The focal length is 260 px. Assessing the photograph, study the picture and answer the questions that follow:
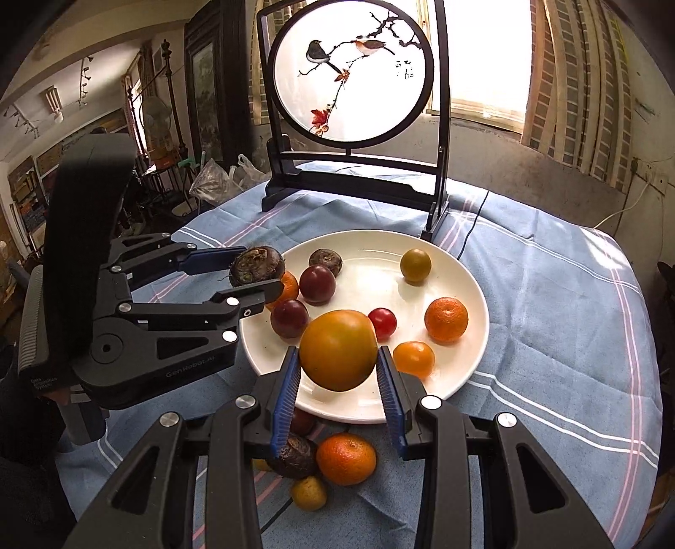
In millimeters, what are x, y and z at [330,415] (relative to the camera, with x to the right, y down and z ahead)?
(-6, 92, 172)

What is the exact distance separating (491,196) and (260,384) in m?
0.60

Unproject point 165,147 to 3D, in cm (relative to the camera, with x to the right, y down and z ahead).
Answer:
(-167.2, -135.1, 181.4)

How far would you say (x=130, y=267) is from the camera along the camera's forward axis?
123 mm

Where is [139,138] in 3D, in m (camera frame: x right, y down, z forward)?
(-2.591, -1.934, 2.198)

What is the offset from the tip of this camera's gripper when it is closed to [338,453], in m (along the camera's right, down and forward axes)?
(-0.002, 0.077, 0.023)

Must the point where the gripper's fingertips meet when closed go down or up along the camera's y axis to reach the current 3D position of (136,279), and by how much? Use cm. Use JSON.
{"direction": "up", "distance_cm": 4.2}

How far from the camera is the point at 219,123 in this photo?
124.9 cm

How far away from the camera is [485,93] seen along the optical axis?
66.9cm

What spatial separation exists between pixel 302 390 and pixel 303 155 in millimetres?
438

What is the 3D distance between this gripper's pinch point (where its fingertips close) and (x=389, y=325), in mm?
120

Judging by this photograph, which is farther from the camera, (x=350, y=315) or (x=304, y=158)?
(x=304, y=158)

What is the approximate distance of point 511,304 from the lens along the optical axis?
27.6cm

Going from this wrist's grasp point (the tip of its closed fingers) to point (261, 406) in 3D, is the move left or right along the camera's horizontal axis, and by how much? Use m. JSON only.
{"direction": "left", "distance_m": 0.027}

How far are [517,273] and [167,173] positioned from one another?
3.44 metres

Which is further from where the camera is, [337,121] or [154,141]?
[154,141]

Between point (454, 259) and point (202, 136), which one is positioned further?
point (202, 136)

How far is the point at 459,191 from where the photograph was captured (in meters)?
0.50

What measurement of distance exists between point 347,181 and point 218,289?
301 millimetres

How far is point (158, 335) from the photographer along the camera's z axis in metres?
0.10

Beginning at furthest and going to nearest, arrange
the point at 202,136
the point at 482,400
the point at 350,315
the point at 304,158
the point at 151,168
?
the point at 151,168 > the point at 202,136 > the point at 304,158 > the point at 482,400 > the point at 350,315

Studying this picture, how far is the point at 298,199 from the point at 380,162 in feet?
0.67

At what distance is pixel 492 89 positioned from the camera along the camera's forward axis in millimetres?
642

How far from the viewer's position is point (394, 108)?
0.33 m

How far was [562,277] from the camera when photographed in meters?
0.30

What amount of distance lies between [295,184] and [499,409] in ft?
1.76

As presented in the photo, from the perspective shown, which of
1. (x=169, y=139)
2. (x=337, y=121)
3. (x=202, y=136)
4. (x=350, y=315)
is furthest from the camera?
(x=169, y=139)
